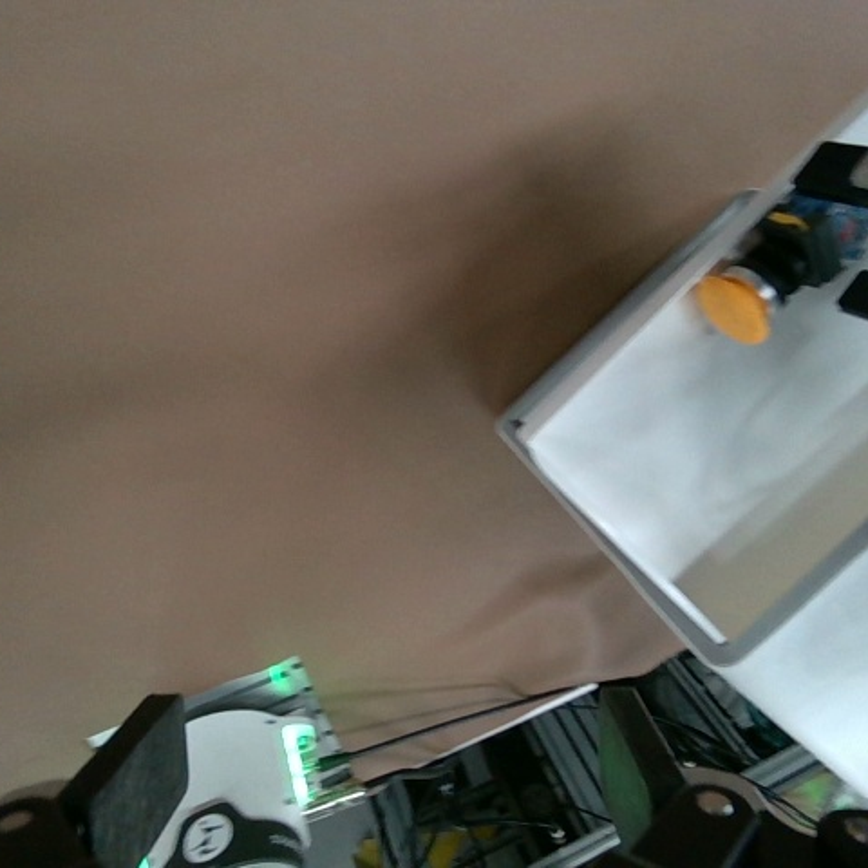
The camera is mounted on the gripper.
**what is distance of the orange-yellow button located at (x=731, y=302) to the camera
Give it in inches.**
around 15.4 inches

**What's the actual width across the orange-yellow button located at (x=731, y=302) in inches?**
around 1.9 inches

